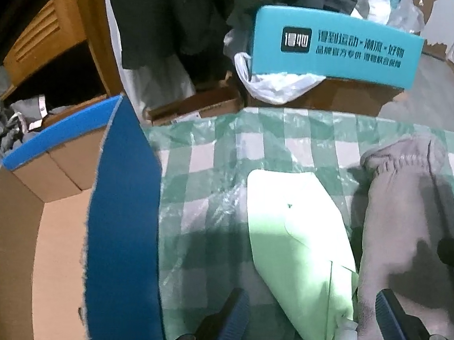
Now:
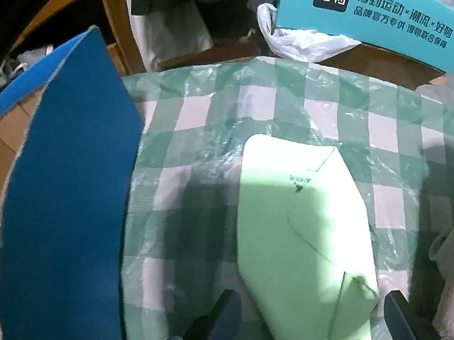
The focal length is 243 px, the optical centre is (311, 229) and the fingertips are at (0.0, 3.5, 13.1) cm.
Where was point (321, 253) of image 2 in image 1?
[312, 249]
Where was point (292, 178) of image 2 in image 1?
[284, 199]
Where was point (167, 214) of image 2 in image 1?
[193, 236]
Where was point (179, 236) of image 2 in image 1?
[206, 250]
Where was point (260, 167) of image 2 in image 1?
[260, 193]
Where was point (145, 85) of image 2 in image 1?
[157, 137]
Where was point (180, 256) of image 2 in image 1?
[209, 264]
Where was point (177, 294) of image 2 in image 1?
[209, 293]
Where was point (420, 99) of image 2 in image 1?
[376, 122]
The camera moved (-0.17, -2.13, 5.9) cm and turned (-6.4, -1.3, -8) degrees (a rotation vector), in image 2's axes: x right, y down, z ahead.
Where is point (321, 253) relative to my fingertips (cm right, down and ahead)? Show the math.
Same point in image 1: (312, 249)
Lens distortion: small
Corrected for the turn = (312, 249) rotated by (6.4, 1.3, 8) degrees = (317, 222)
Parallax in y = 222 - 253 = -31 px
Pixels from centre = 222 - 229 = -7 px
Depth = (focal length * move down - pixels from centre * move ahead) / parallax = (243 * (-2.13) - (-7) * 5.9) / (-31) = (-517.59 - (-41.3)) / (-31) = -476.29 / (-31) = 15.4 cm
Right of the camera = (x - centre x) * depth / focal length = (321 - 311) * 15.4 / 243 = 0.6 cm
Down from the camera = (y - centre y) * depth / focal length = (253 - 229) * 15.4 / 243 = 1.5 cm
From the fingertips = (right, down, depth) - fingertips = (0.6, 1.5, 15.4) - (0.0, 3.5, 13.1) = (0.6, -2.0, 2.3) cm
Between the fingers? no
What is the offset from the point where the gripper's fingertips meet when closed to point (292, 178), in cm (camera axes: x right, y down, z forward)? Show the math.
Same point in image 1: (284, 199)
Lens distortion: small
Corrected for the turn = (284, 199) rotated by (6.4, 1.3, 8) degrees = (295, 168)
Parallax in y = 168 - 178 = -10 px
Pixels from centre = 168 - 229 = -61 px
Depth = (focal length * move down - pixels from centre * move ahead) / parallax = (243 * (-2.13) - (-61) * 5.9) / (-10) = (-517.59 - (-359.9)) / (-10) = -157.69 / (-10) = 15.8 cm
Right of the camera = (x - centre x) * depth / focal length = (292 - 311) * 15.8 / 243 = -1.2 cm
Down from the camera = (y - centre y) * depth / focal length = (178 - 229) * 15.8 / 243 = -3.3 cm
From the fingertips = (right, down, depth) - fingertips = (-1.2, -3.3, 15.8) - (0.0, 3.5, 13.1) = (-1.2, -6.8, 2.7) cm
Between the fingers? no
